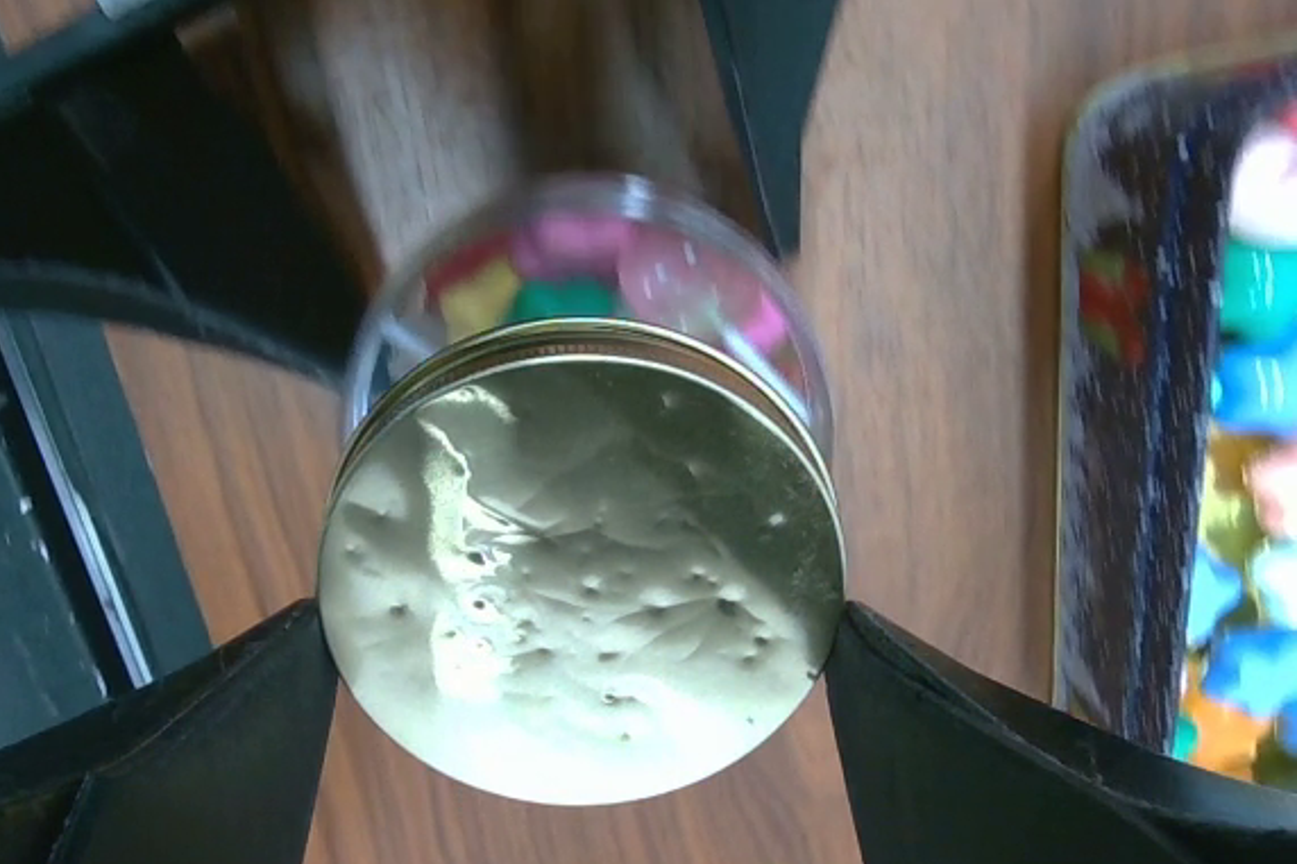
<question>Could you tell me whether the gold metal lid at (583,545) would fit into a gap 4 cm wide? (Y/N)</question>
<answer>N</answer>
